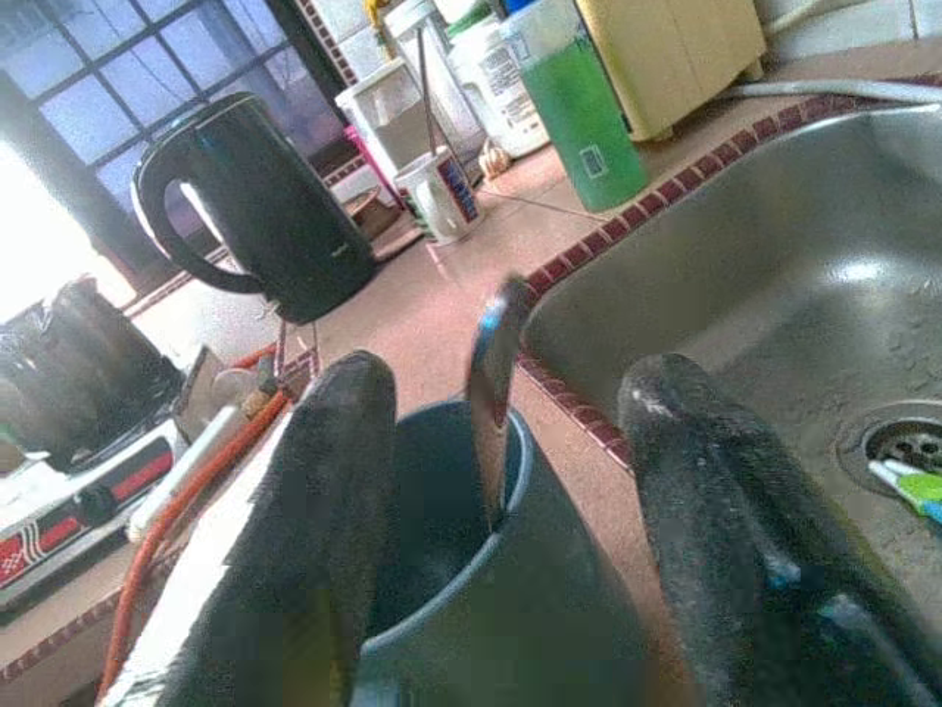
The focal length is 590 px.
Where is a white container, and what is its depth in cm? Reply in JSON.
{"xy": [482, 59], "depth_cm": 78.0}
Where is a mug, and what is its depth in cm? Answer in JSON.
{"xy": [433, 183], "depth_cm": 65.6}
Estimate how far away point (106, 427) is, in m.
0.836
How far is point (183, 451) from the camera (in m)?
0.760
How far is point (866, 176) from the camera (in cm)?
45.2
